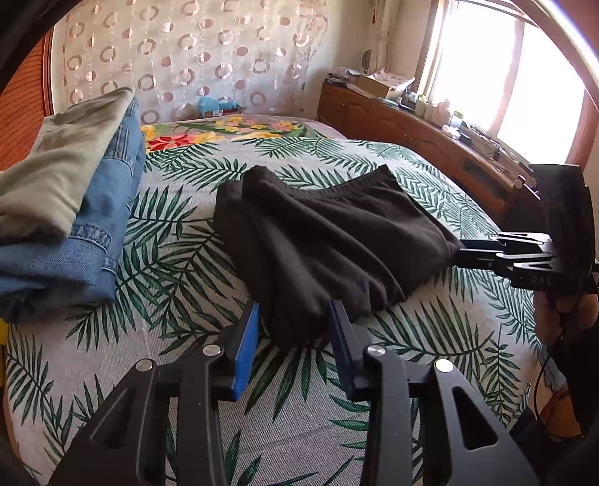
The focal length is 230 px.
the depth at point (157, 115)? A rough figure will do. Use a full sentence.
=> The camera sees point (157, 115) at a depth of 1349 millimeters.
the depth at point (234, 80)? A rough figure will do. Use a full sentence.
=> The camera sees point (234, 80) at a depth of 1432 millimeters.
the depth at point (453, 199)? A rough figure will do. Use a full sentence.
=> The camera sees point (453, 199) at a depth of 318 millimeters.
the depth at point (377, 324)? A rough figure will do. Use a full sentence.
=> The camera sees point (377, 324) at a depth of 152 millimeters.
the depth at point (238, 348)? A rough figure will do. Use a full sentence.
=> The camera sees point (238, 348) at a depth of 76 millimeters.
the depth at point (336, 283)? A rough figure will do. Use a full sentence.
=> The camera sees point (336, 283) at a depth of 138 millimeters.
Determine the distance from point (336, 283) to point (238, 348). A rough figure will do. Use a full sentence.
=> Taking depth into account, point (336, 283) and point (238, 348) are 79 millimeters apart.
